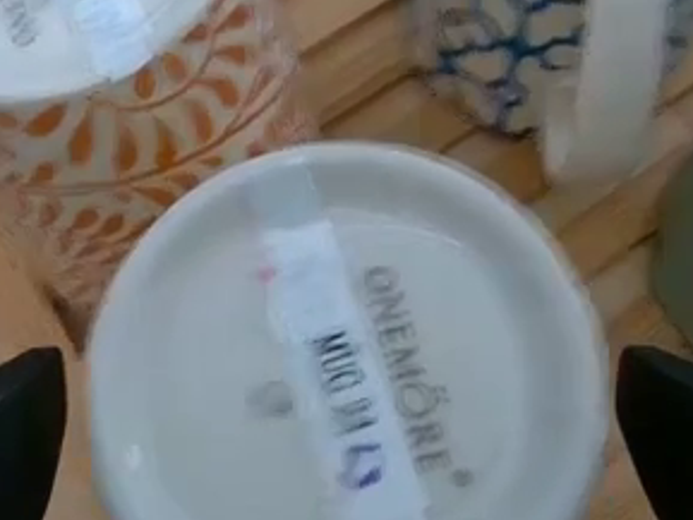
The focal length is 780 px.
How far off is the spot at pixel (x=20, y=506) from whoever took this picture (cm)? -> 8.9
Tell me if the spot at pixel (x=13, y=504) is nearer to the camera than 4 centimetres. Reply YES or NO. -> NO
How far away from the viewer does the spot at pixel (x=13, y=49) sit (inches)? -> 4.7
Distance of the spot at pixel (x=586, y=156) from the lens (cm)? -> 18.8
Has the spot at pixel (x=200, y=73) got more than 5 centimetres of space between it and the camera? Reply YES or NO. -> YES
